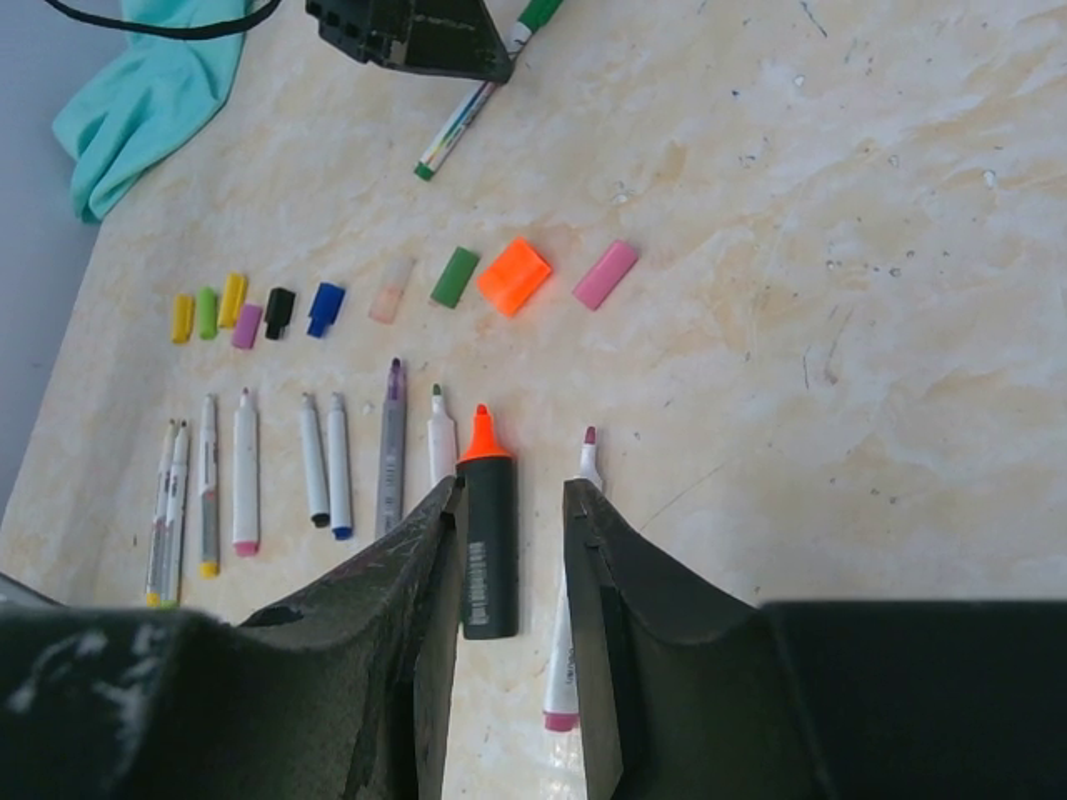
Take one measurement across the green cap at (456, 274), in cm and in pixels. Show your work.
Physical span ≈ 3.0 cm
Edges: (441, 304), (468, 252)
Span in the image = √((468 − 441)² + (304 − 252)²) = 59 px
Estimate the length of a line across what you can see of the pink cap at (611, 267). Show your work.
Physical span ≈ 3.1 cm
Edges: (582, 303), (630, 245)
Span in the image = √((630 − 582)² + (303 − 245)²) = 75 px
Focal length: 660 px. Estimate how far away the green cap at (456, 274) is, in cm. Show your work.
Distance = focal length × physical span / span in the image = 660 × 3.0 / 59 = 33.6 cm
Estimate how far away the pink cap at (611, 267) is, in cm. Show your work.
Distance = focal length × physical span / span in the image = 660 × 3.1 / 75 = 27.3 cm
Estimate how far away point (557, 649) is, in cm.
24.0
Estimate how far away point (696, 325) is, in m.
0.253
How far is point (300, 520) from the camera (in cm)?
36.2
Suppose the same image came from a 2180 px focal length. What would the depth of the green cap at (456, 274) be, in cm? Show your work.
Distance = focal length × physical span / span in the image = 2180 × 3.0 / 59 = 110.8 cm
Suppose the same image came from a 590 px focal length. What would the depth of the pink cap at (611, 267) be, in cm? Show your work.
Distance = focal length × physical span / span in the image = 590 × 3.1 / 75 = 24.4 cm
